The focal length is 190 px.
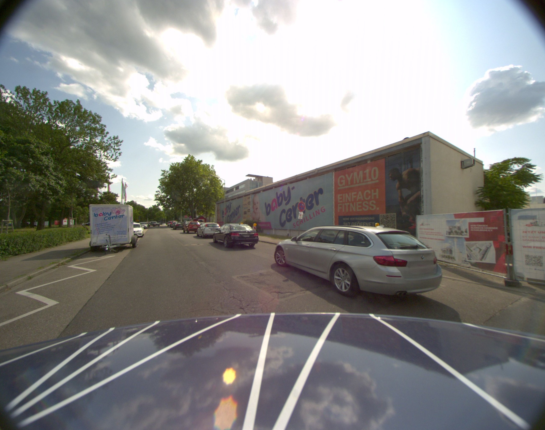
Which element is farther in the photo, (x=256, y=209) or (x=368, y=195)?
(x=256, y=209)

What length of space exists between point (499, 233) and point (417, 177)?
9.09m

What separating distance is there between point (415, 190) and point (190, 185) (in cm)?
5345

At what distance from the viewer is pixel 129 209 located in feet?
38.2

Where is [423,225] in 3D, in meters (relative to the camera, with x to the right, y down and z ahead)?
(6.38, 0.45, 8.09)

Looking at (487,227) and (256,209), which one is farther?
(256,209)

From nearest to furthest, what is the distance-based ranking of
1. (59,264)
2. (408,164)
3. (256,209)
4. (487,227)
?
(487,227) < (59,264) < (408,164) < (256,209)

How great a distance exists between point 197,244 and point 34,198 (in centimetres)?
2360

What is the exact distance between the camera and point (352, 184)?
56.4ft

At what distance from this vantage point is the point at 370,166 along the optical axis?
1588cm

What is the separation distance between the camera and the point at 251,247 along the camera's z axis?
39.6 ft

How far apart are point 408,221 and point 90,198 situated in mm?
55152

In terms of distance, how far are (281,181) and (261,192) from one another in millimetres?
6600

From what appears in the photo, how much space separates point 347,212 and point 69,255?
19.0m

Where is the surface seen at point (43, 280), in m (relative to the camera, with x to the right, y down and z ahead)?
(-6.98, 2.00, 5.85)

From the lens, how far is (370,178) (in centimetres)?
1581

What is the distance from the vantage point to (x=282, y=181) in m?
26.5

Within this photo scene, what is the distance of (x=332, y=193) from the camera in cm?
1915

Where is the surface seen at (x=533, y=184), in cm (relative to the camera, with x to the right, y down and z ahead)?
(2213, -253, 1627)

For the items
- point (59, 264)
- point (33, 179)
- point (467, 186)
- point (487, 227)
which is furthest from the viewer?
point (33, 179)

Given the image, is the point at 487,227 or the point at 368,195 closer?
the point at 487,227

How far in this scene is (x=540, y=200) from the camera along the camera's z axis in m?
49.0

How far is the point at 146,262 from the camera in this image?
25.7ft
